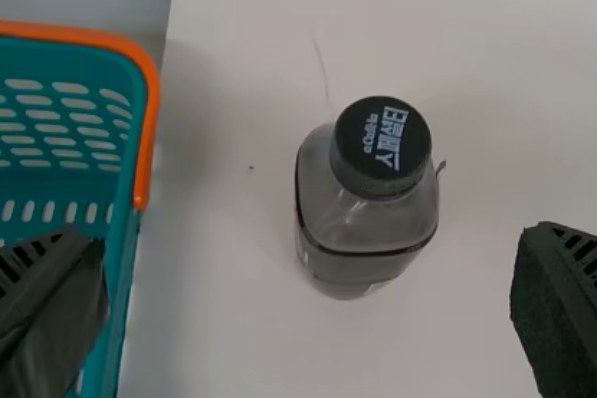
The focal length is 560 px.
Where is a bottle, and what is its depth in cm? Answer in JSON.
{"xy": [366, 207], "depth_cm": 23.0}
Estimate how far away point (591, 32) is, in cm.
46.9
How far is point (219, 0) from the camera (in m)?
0.442
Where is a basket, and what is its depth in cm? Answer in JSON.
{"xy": [118, 286], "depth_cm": 30.1}
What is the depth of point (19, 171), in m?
0.504
